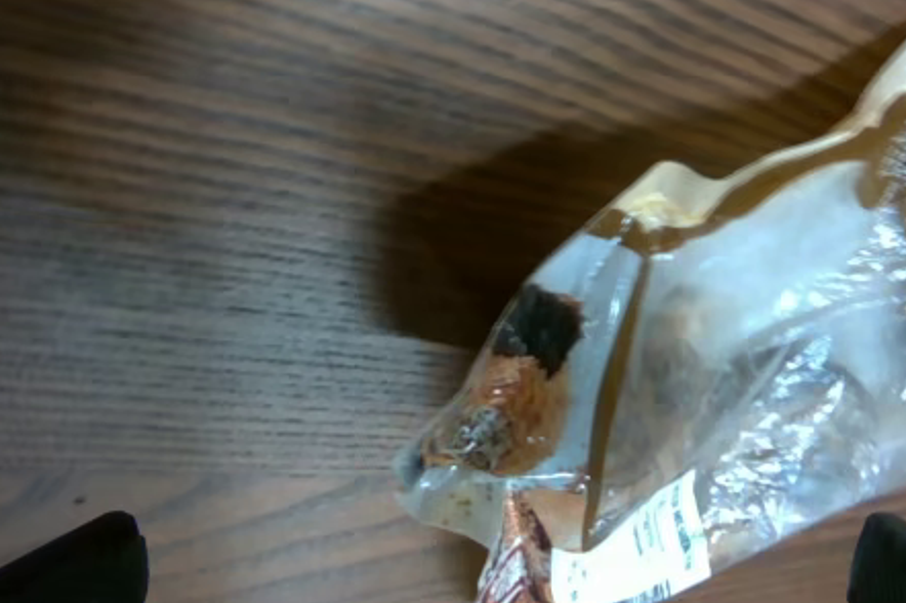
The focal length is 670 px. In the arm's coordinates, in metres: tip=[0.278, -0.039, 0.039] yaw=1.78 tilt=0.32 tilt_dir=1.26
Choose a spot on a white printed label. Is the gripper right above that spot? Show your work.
White printed label: at (646, 563)
Where the gripper would land: (414, 345)
Error right in the image ≈ 0.042 m
Error up in the image ≈ -0.043 m
Image right, in the arm's axes = (cos(yaw), sin(yaw)) = (cos(1.78), sin(1.78)) = (-0.208, 0.978)
Image up, in the arm's axes = (-sin(yaw), cos(yaw)) = (-0.978, -0.208)
Move = error right · image right + error up · image up = 0.042 · (-0.208, 0.978) + (-0.043) · (-0.978, -0.208) = (0.033, 0.050) m
Goal = tip + move = (0.278, -0.039) + (0.033, 0.050) = (0.311, 0.011) m
Length of the move = √(0.033² + 0.050²) = 0.060 m
Lined up (within 0.02 m)? 0.060 ≥ 0.02, so no
